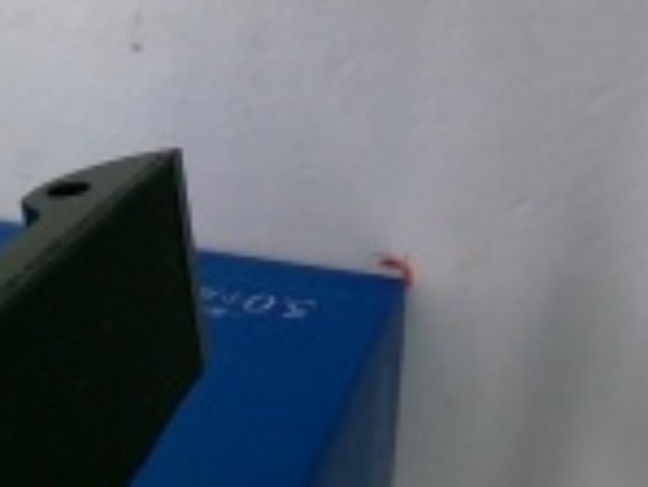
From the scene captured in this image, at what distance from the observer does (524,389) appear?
0.916ft

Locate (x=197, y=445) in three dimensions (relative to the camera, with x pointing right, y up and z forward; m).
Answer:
(-0.023, -0.039, 0.201)

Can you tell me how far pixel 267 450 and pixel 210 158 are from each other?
4.13 inches

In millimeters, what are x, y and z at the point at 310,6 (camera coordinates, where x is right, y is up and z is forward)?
(-3, 63, 255)

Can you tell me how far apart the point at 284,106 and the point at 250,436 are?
0.10 metres

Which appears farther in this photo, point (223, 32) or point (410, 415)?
point (410, 415)

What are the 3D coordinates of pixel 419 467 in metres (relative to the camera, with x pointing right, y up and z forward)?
(0.030, -0.069, 0.298)

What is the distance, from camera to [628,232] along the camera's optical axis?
25.4cm

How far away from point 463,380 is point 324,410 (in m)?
0.08

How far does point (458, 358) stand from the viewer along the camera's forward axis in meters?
0.28

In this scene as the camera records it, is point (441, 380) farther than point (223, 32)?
Yes

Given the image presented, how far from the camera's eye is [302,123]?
10.55 inches

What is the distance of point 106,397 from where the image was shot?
91 mm

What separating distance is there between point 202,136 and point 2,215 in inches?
2.63

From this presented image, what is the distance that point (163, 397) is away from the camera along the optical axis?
0.330 ft

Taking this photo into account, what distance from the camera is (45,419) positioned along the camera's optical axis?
0.08 m

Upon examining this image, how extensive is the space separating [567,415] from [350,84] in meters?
0.12

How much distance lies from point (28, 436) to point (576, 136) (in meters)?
0.20

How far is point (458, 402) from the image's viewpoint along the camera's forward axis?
0.29 m

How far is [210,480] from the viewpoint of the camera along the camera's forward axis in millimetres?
190

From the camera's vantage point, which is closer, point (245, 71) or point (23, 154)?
point (245, 71)
